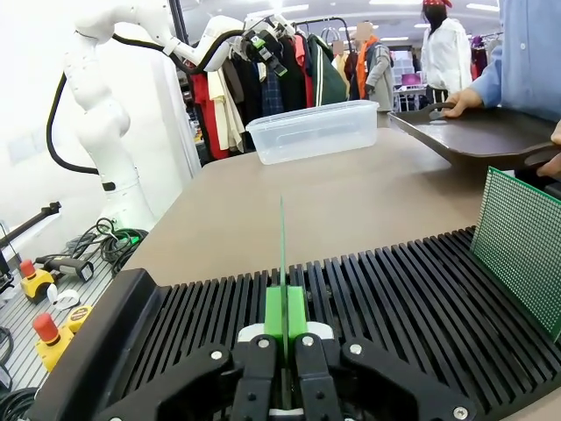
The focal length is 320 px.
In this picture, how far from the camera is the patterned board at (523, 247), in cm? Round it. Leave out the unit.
17

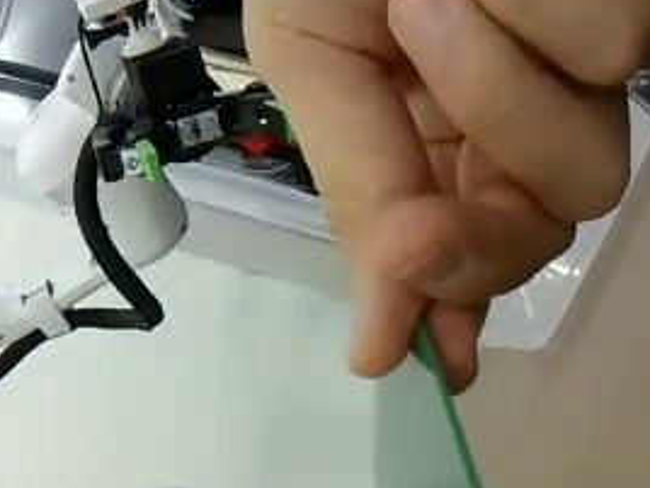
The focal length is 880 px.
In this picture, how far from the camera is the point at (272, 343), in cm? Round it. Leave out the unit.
194

